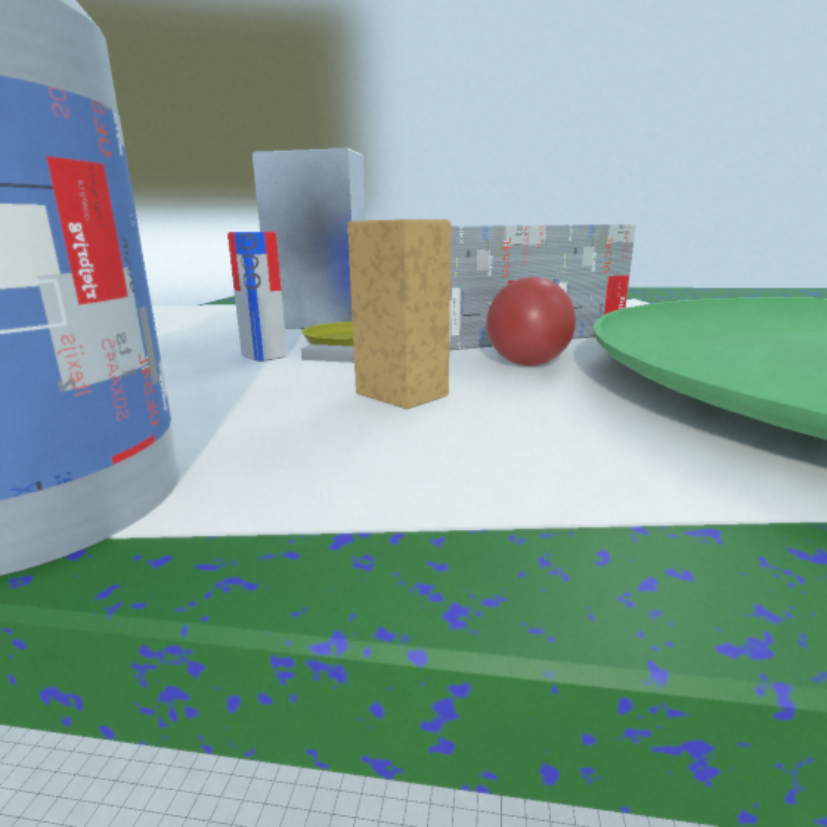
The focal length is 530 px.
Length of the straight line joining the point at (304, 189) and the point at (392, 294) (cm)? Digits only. 17.4
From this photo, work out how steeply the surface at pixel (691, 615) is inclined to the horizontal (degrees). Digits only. 0
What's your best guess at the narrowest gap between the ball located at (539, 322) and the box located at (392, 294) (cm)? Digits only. 4.2
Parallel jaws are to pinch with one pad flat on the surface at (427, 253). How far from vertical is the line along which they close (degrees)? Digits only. 90
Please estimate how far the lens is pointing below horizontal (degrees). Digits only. 19
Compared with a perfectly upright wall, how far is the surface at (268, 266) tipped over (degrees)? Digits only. 0
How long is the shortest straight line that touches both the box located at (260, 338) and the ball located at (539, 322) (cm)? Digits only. 9.9
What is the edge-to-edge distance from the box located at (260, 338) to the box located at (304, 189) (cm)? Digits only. 6.6
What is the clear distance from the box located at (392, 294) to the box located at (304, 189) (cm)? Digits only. 12.5
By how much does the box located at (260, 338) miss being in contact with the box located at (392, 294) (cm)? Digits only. 7.5
